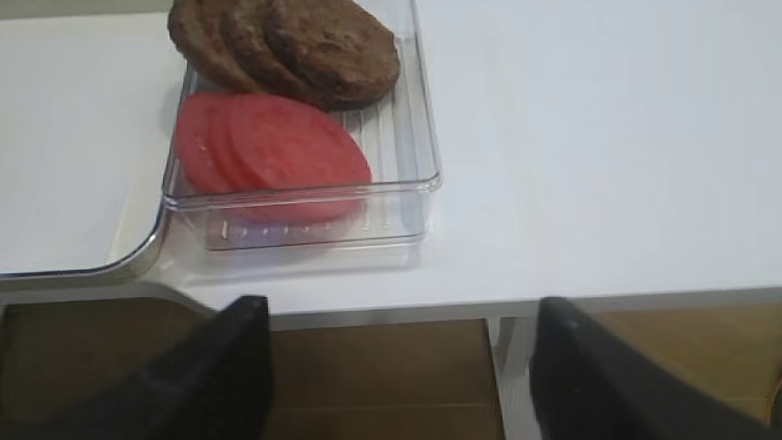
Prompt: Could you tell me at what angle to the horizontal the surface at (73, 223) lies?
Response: 1 deg.

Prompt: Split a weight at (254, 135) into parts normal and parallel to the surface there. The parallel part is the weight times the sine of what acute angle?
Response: 33 deg.

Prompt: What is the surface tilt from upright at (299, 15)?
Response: 45 deg.

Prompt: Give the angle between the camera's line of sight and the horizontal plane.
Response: 53 deg.

